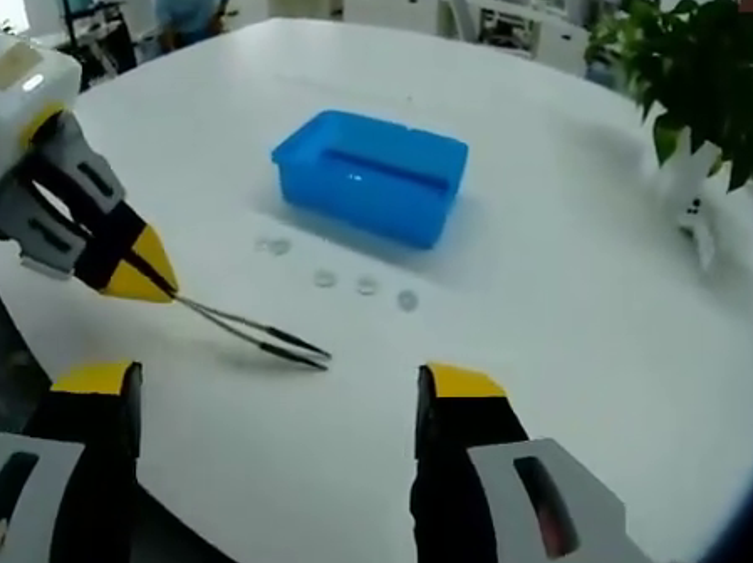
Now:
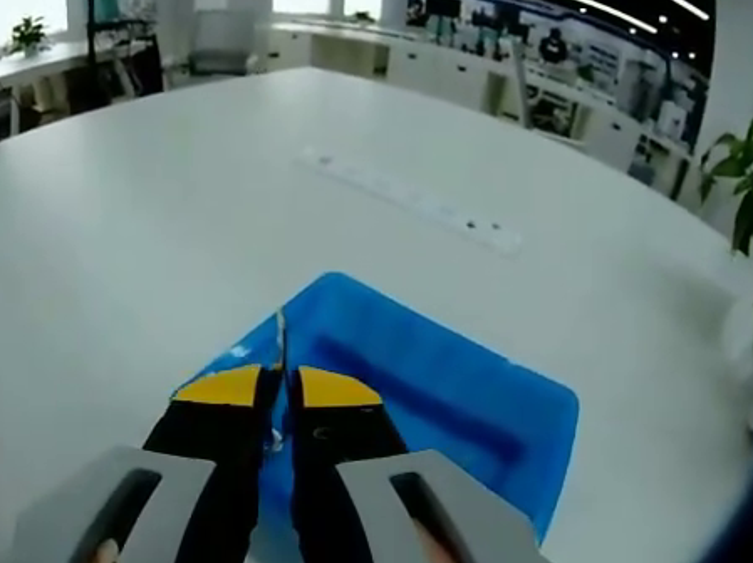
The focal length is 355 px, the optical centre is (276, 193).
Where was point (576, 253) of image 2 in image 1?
[492, 111]
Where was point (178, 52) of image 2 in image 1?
[144, 26]
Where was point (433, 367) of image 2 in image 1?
[389, 149]
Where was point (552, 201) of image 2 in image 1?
[476, 85]
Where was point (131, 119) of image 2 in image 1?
[150, 77]
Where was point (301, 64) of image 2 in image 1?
[263, 17]
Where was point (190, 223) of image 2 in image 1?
[231, 121]
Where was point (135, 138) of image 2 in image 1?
[162, 87]
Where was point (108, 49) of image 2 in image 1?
[83, 34]
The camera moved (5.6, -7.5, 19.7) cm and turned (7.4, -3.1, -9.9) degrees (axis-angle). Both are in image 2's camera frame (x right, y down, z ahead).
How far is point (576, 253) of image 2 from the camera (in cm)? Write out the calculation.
Same point in image 1: (492, 111)
Lens distortion: too large to triangulate
Depth ≈ 29.5 cm
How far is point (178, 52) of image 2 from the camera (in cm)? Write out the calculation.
Same point in image 1: (144, 26)
Lens distortion: too large to triangulate
Depth ≈ 419.9 cm
